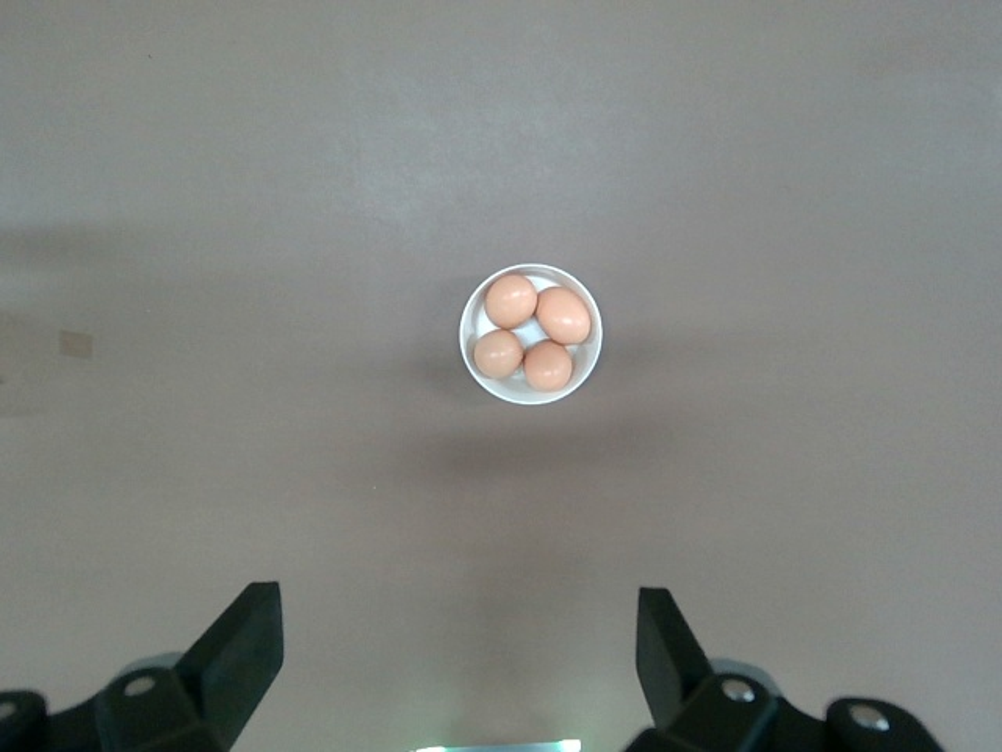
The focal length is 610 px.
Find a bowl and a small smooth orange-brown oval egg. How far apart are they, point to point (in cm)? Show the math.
Bowl: pixel (512, 390), depth ≈ 52.2 cm
Small smooth orange-brown oval egg: pixel (509, 304), depth ≈ 49.9 cm
Difference across the image ≈ 7.1 cm
Depth difference = 52.2 − 49.9 = 2.3 cm
Total distance = √(difference across the image² + depth difference²) = √(7.1² + 2.3²) = 7.5 cm
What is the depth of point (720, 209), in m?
0.530
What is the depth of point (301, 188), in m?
0.525
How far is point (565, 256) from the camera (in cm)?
53.9
